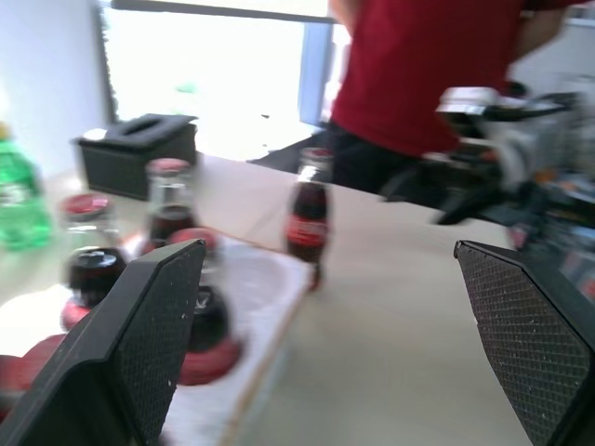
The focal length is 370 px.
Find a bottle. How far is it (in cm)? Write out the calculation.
Position in the image: (307, 232)
Endpoints: (290, 216), (327, 220)
Apparent size = √((327 − 290)² + (220 − 216)²) = 37 px
Physical size ≈ 4.2 cm
Depth = focal length × physical size / apparent size = 370 × 4.2 / 37 = 42.0 cm
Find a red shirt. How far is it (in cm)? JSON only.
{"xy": [393, 72], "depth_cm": 82.4}
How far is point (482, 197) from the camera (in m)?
0.32
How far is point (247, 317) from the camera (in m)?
0.28
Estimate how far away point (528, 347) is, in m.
0.07
